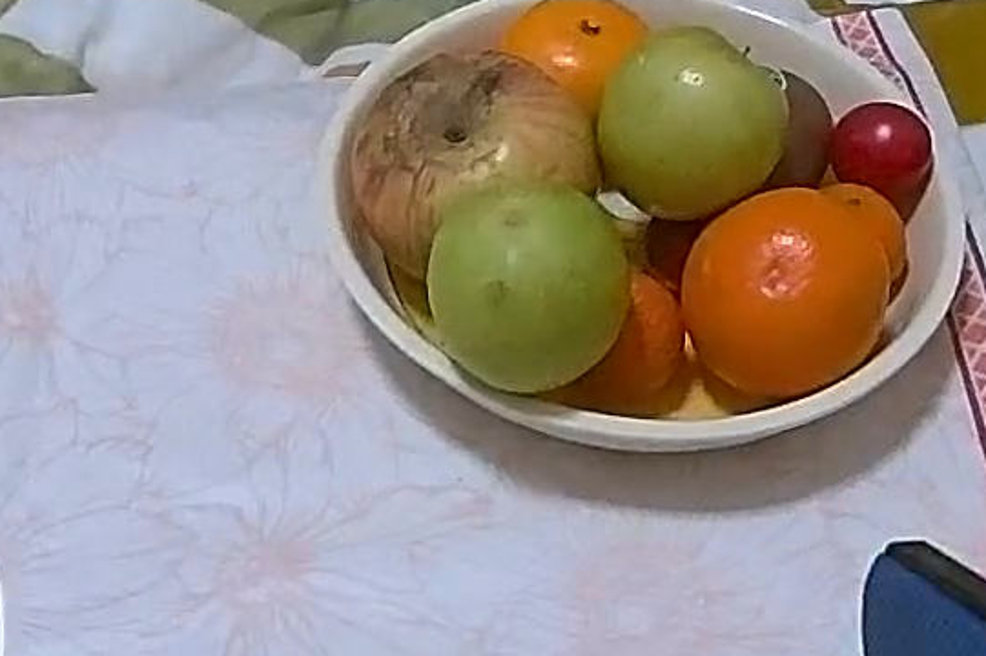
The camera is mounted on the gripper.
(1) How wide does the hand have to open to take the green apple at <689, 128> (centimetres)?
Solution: 5.1 cm
